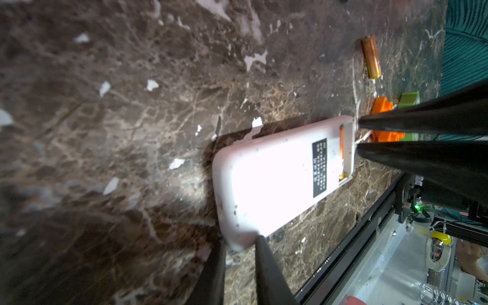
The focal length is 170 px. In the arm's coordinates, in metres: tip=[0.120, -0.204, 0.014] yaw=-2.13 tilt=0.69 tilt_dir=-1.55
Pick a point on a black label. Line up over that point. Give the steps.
Black label: pixel (319, 146)
Where the gripper would land: (236, 246)
Offset right in the image ≈ 0.060 m
Offset up in the image ≈ 0.048 m
Image right, in the arm's axes = (cos(yaw), sin(yaw)) = (cos(-2.13), sin(-2.13)) = (-0.531, -0.848)
Image up, in the arm's axes = (-sin(yaw), cos(yaw)) = (0.848, -0.531)
Move = offset right * image right + offset up * image up = 0.060 * (-0.531, -0.848) + 0.048 * (0.848, -0.531) = (0.009, -0.076) m
New position = tip + move = (0.120, -0.204) + (0.009, -0.076) = (0.129, -0.280) m
Distance to move = sqrt(0.009^2 + (-0.076)^2) = 0.077 m
Lined up before the move (within 0.02 m)? 0.077 >= 0.02, so no
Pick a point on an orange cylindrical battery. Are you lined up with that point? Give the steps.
Orange cylindrical battery: pixel (370, 50)
Where the gripper would land: (236, 246)
Offset right in the image ≈ 0.166 m
Offset up in the image ≈ 0.134 m
Image right, in the arm's axes = (cos(yaw), sin(yaw)) = (cos(-2.13), sin(-2.13)) = (-0.531, -0.848)
Image up, in the arm's axes = (-sin(yaw), cos(yaw)) = (0.848, -0.531)
Move = offset right * image right + offset up * image up = 0.166 * (-0.531, -0.848) + 0.134 * (0.848, -0.531) = (0.025, -0.212) m
New position = tip + move = (0.120, -0.204) + (0.025, -0.212) = (0.145, -0.416) m
Distance to move = sqrt(0.025^2 + (-0.212)^2) = 0.213 m
Lined up (within 0.02 m)? 0.213 >= 0.02, so no
